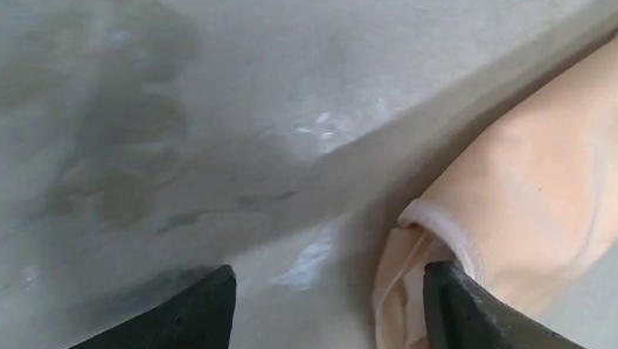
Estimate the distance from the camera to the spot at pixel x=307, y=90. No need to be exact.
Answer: 15 cm.
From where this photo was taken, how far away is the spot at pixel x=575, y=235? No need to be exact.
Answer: 18 cm.
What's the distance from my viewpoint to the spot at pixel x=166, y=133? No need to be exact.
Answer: 13 cm.
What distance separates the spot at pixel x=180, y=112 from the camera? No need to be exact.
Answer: 13 cm.
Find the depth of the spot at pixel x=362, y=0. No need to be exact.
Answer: 14 cm.
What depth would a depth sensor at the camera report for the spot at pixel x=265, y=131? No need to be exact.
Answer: 15 cm.
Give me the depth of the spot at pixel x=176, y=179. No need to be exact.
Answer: 14 cm.
